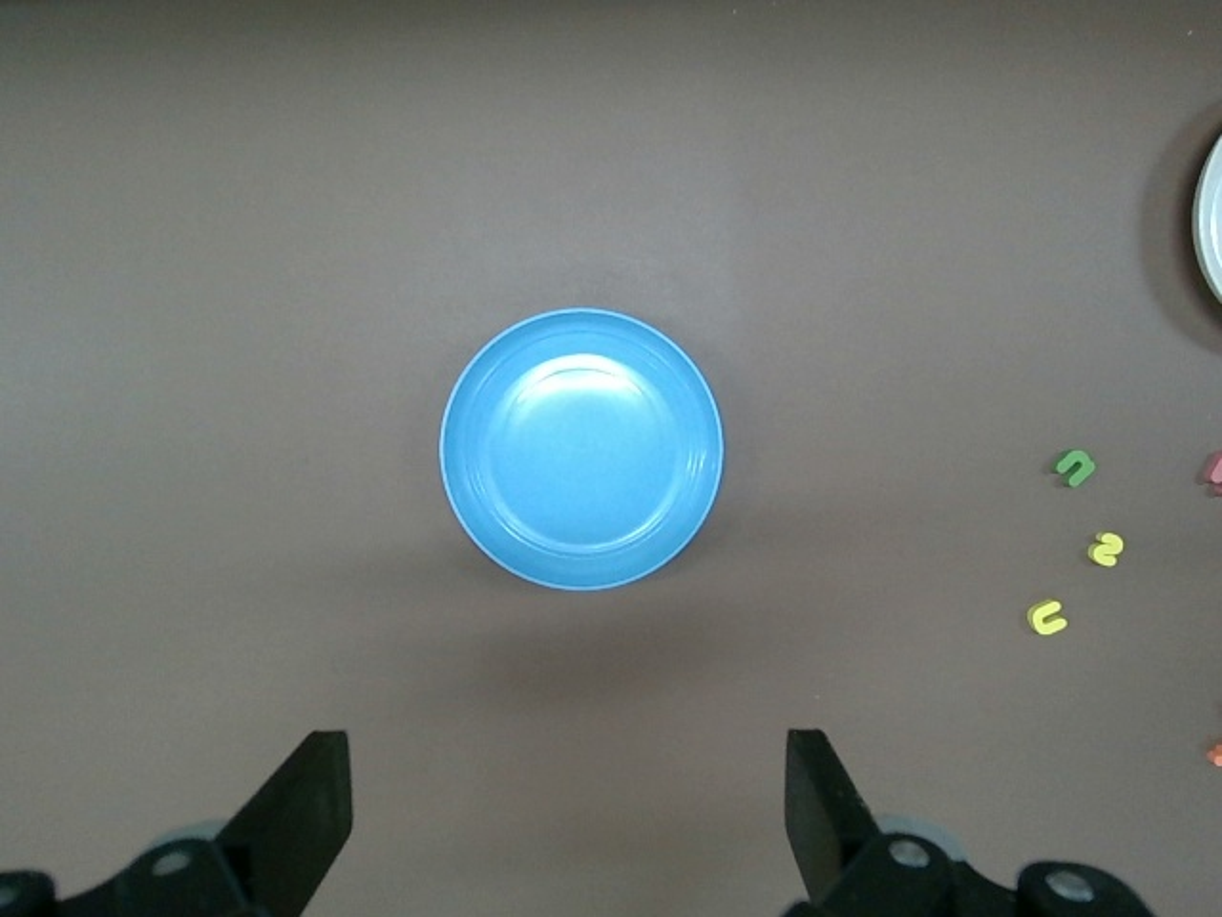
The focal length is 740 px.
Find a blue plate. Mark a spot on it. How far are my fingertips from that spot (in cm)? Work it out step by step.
Where the fingertips would meet: pixel (570, 746), depth ≈ 16.4 cm
Blue plate: pixel (583, 447), depth ≈ 53.4 cm
Ahead = object depth - fingertip depth = 53.4 - 16.4 = 37.0 cm
Right of the fingertips ≈ -1.4 cm
Down from the fingertips ≈ -7.6 cm
Straight-line distance = √(ahead² + right² + down²) = √(37.0² + (-1.4)² + (-7.6)²) = 37.8 cm
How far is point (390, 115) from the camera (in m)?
0.513
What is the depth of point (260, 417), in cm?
52.9
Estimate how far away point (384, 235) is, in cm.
52.0
